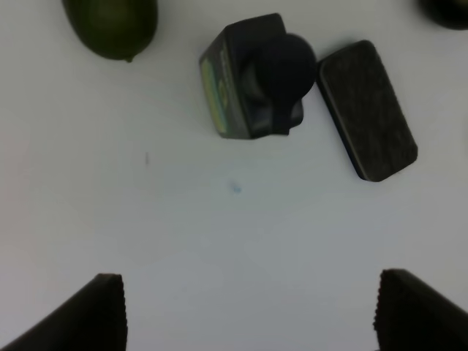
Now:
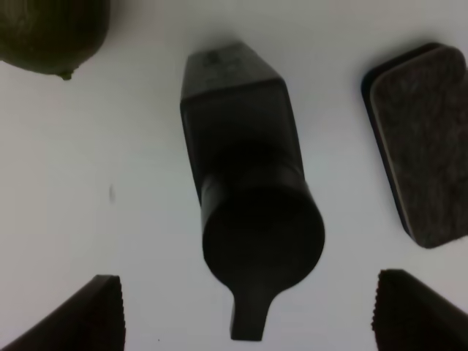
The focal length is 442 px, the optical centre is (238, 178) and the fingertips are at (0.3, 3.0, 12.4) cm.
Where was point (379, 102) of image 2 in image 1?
[327, 76]
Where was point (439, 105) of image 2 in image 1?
[364, 76]
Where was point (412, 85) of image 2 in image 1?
[345, 64]
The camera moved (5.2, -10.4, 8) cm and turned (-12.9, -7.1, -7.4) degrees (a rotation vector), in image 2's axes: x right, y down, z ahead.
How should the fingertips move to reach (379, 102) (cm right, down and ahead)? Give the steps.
Same point in image 1: (327, 76)
Lens distortion: small
With the camera's turn undone = (327, 76) rotated by (12.9, 7.1, 7.4) degrees = (417, -24)
Parallax in y = -24 - 102 = -126 px
Pixels from centre = -24 - 178 = -202 px
Depth = (focal length · move down - pixels from centre · move ahead) / parallax = (442 · (-10.4) - (-202) · 8) / (-126) = (-4596.8 - (-1616)) / (-126) = -2980.8 / (-126) = 23.7 cm
Right of the camera = (x - centre x) · depth / focal length = (379 - 238) · 23.7 / 442 = 7.6 cm
Down from the camera = (y - centre y) · depth / focal length = (102 - 178) · 23.7 / 442 = -4.1 cm
From the fingertips = (right, down, depth) - fingertips = (7.6, -4.1, 23.7) - (0.3, 3.0, 12.4) = (7.3, -7.1, 11.3) cm
Between the fingers? no
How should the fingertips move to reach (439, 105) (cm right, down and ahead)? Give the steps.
Same point in image 1: (364, 76)
Lens distortion: small
With the camera's turn undone = (364, 76) rotated by (12.9, 7.1, 7.4) degrees = (460, -21)
Parallax in y = -21 - 105 = -126 px
Pixels from centre = -21 - 178 = -199 px
Depth = (focal length · move down - pixels from centre · move ahead) / parallax = (442 · (-10.4) - (-199) · 8) / (-126) = (-4596.8 - (-1592)) / (-126) = -3004.8 / (-126) = 23.8 cm
Right of the camera = (x - centre x) · depth / focal length = (439 - 238) · 23.8 / 442 = 10.8 cm
Down from the camera = (y - centre y) · depth / focal length = (105 - 178) · 23.8 / 442 = -3.9 cm
From the fingertips = (right, down, depth) - fingertips = (10.8, -3.9, 23.8) - (0.3, 3.0, 12.4) = (10.5, -6.9, 11.4) cm
Between the fingers? no
